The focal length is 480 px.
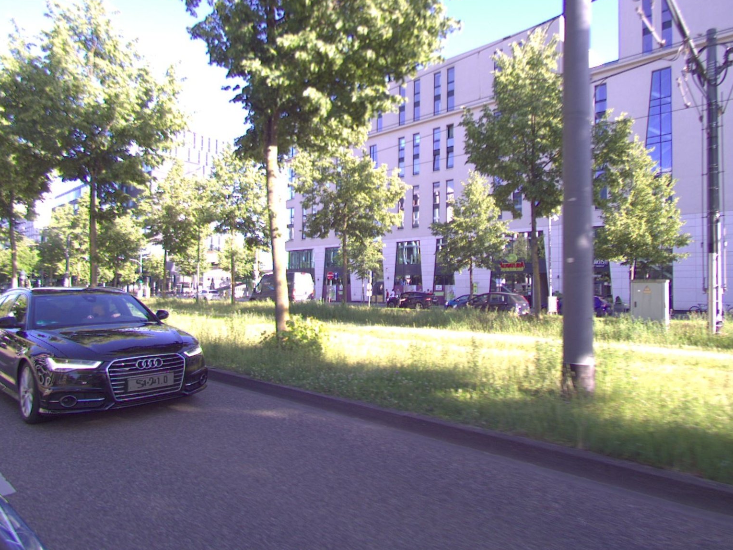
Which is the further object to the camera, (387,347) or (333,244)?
(333,244)

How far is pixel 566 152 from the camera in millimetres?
5124

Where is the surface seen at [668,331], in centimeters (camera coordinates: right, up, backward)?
(811, -147, -1260)

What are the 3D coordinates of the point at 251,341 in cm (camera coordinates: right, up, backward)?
(-236, -134, -993)

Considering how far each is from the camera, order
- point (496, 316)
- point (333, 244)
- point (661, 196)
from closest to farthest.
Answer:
point (496, 316) < point (661, 196) < point (333, 244)

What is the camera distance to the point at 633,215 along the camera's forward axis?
25205mm

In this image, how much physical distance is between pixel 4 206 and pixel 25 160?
388 inches

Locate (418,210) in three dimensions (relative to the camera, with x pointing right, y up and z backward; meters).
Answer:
(5.67, 6.83, -51.79)

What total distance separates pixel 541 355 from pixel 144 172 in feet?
42.3

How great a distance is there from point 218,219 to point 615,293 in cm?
3060

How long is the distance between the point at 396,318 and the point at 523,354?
11.0m

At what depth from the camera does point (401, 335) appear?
13359 millimetres

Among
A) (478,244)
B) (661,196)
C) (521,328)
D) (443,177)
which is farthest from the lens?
(443,177)

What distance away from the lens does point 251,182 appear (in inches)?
1174

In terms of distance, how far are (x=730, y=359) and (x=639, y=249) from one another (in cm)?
1724

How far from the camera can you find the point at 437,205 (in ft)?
165

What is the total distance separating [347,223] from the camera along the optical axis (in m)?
23.9

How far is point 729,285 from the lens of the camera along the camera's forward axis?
12.9 m

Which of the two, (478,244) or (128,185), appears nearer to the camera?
(128,185)

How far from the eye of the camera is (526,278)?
46.7m

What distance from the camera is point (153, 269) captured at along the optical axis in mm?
66378

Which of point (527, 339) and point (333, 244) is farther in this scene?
point (333, 244)

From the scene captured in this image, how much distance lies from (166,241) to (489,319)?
2750 centimetres
